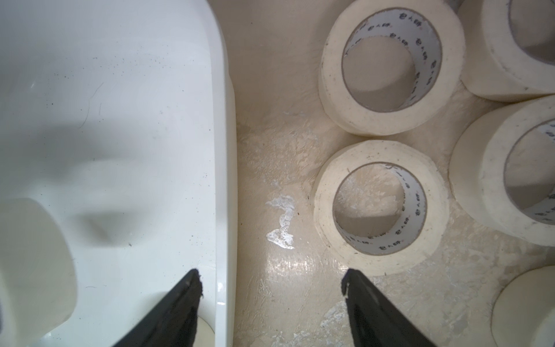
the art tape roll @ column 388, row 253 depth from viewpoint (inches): 7.1
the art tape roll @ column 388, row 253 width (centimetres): 11.6
